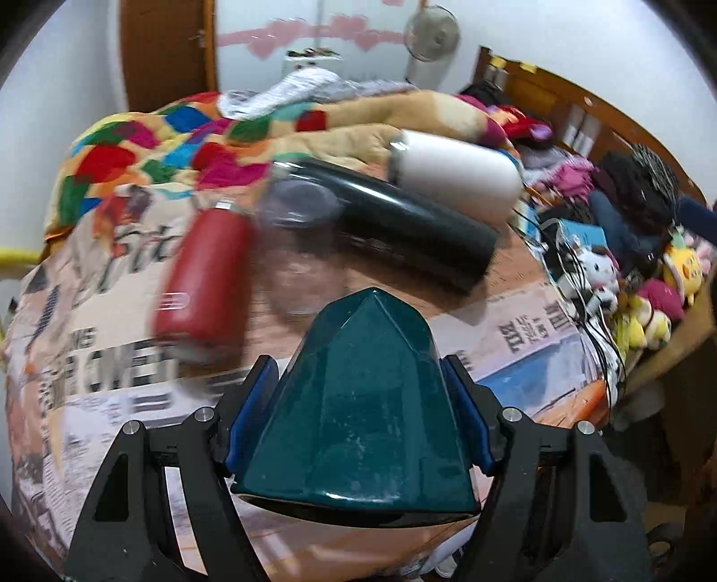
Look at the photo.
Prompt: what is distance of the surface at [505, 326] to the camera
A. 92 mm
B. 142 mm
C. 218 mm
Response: C.

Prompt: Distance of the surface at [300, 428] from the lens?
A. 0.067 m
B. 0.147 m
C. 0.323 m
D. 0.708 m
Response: A.

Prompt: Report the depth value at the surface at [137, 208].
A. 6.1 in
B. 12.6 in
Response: B.

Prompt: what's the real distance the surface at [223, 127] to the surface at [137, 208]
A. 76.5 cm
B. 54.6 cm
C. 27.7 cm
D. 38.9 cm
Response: D.

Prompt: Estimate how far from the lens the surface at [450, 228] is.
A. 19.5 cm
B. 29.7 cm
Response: A.

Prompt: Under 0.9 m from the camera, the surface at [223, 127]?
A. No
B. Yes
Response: B.

